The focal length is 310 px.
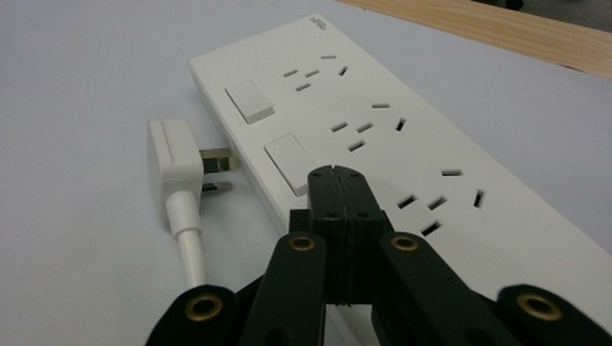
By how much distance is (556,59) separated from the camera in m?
0.230

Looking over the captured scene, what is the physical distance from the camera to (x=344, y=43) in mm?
174

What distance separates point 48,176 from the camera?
0.533 feet

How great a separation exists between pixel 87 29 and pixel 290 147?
222mm

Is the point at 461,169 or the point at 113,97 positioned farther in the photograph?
the point at 113,97

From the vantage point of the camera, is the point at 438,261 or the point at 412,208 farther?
the point at 412,208

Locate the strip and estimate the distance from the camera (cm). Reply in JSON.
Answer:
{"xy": [404, 144], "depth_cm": 13.2}

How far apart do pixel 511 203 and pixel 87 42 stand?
28.7 cm

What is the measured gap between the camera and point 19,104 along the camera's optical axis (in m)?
0.195

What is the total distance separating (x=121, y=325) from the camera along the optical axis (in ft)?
0.394

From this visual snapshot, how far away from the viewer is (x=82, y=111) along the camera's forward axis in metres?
0.189

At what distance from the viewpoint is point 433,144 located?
13.1 cm

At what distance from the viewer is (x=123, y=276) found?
0.429 feet

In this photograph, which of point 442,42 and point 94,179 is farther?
point 442,42

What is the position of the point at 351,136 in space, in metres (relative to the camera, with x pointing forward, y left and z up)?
(0.136, -0.020, 0.016)

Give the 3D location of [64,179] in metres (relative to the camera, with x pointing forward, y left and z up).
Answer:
(0.161, 0.125, -0.004)

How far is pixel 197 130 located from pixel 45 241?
87 millimetres

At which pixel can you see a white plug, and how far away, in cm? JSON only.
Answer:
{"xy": [171, 154], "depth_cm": 12.1}

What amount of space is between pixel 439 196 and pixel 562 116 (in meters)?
0.115
